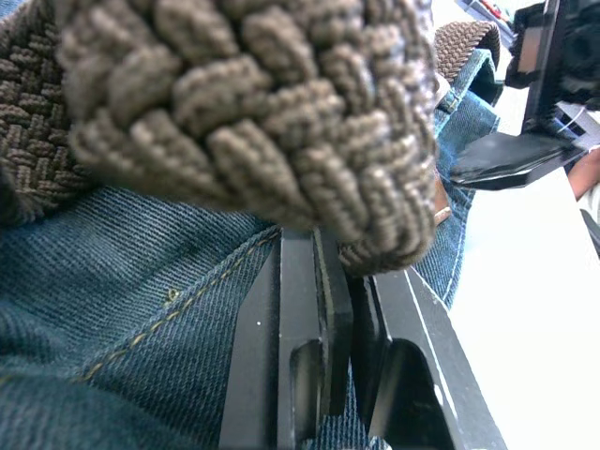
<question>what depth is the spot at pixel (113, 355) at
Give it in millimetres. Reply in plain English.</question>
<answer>The depth of the spot at pixel (113, 355) is 74 millimetres.</answer>
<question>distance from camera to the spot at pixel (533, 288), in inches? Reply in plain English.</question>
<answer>In this image, the depth of the spot at pixel (533, 288) is roughly 6.8 inches.</answer>
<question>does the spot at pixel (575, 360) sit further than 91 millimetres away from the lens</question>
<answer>Yes.</answer>
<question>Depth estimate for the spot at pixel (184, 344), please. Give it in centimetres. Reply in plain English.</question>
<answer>The spot at pixel (184, 344) lies at roughly 8.1 centimetres from the camera.</answer>
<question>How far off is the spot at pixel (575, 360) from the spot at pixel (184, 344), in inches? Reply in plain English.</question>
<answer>The distance from the spot at pixel (184, 344) to the spot at pixel (575, 360) is 6.7 inches.</answer>
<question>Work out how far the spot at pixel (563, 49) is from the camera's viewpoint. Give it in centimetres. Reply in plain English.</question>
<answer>Along the camera's viewing axis, the spot at pixel (563, 49) is 16.0 centimetres out.</answer>
